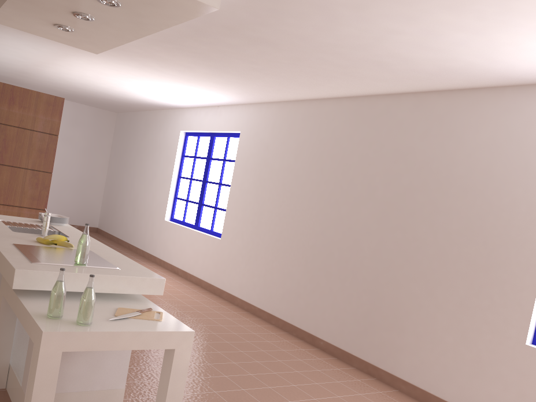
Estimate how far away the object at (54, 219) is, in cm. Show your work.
Endpoints: (39, 216), (69, 219)
Real size ≈ 26.0 cm
Size in pixels = √((69 − 39)² + (219 − 216)²) = 30 px
Focal length ≈ 510 px
Distance = focal length × real size / size in pixels = 510 × 26.0 / 30 = 442.0 cm
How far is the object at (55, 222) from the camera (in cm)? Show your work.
Endpoints: (39, 220), (68, 222)
Real size ≈ 25.8 cm
Size in pixels = √((68 − 39)² + (222 − 220)²) = 29 px
Distance = focal length × real size / size in pixels = 510 × 25.8 / 29 = 453.7 cm
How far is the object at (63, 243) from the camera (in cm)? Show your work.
Endpoints: (50, 241), (73, 245)
Real size ≈ 15.3 cm
Size in pixels = √((73 − 50)² + (245 − 241)²) = 23 px
Distance = focal length × real size / size in pixels = 510 × 15.3 / 23 = 339.3 cm
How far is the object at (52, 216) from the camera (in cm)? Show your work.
Endpoints: (38, 215), (68, 217)
Real size ≈ 26.4 cm
Size in pixels = √((68 − 38)² + (217 − 215)²) = 30 px
Distance = focal length × real size / size in pixels = 510 × 26.4 / 30 = 448.8 cm
